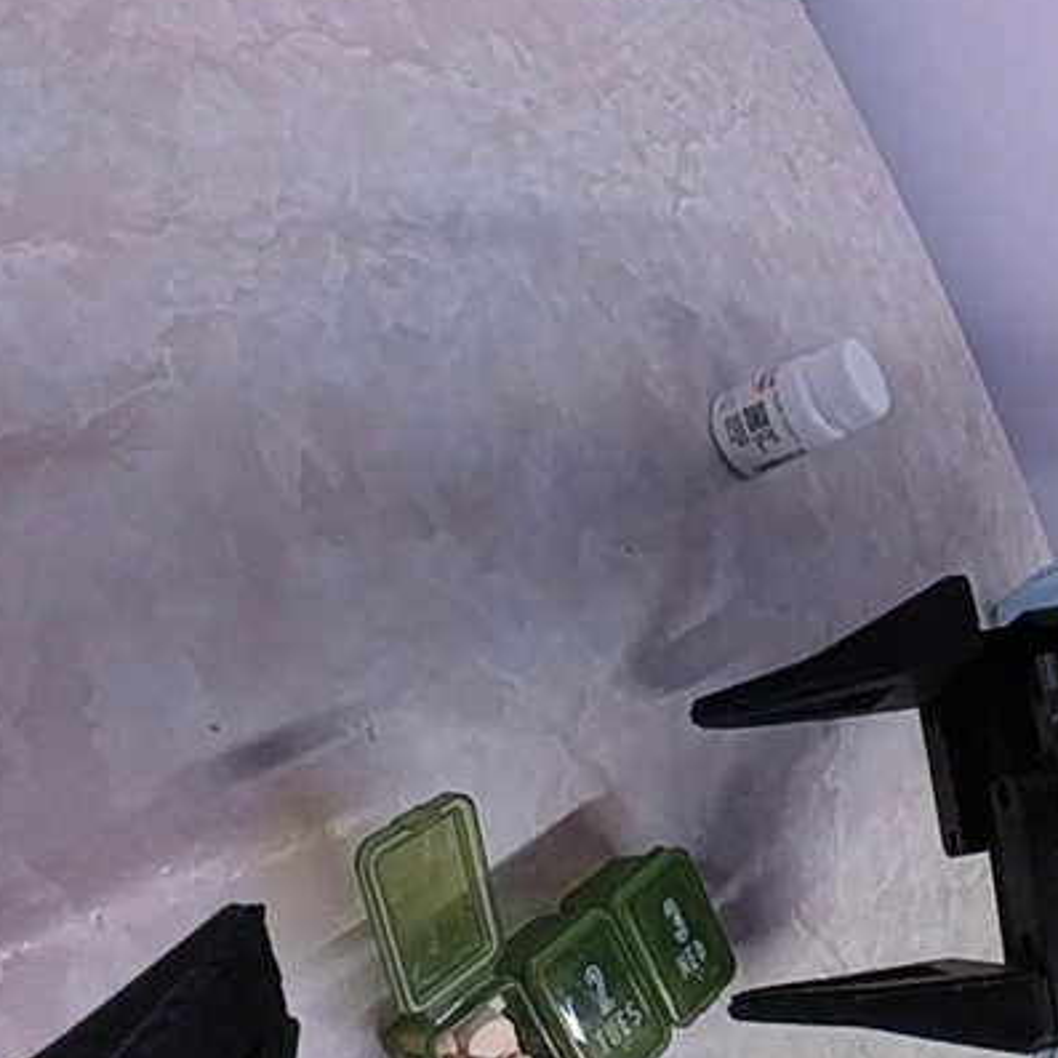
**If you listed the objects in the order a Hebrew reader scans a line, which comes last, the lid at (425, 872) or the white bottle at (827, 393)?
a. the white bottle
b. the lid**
b. the lid

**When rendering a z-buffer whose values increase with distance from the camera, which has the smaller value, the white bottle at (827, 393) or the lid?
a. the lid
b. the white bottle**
a. the lid

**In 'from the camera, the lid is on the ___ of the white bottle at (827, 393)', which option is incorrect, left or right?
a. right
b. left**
a. right

